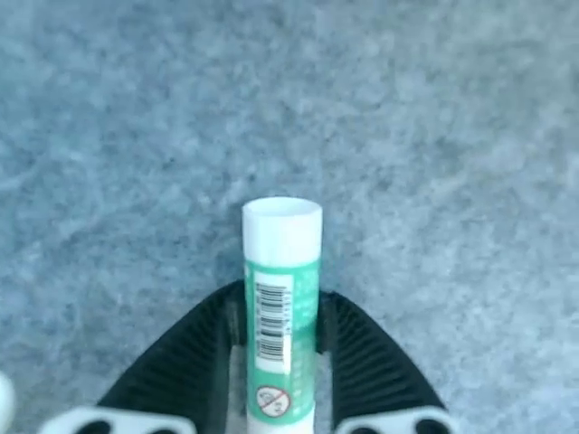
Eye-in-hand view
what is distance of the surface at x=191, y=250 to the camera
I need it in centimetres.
Approximately 12.1 cm.
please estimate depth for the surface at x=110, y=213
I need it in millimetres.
Approximately 117 mm.
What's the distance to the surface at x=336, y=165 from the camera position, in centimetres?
Approximately 11.3 cm.
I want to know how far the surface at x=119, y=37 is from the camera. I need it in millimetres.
Approximately 103 mm.
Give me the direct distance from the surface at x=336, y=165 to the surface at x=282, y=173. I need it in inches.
Approximately 0.6 in.
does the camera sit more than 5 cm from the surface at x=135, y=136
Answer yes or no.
Yes.
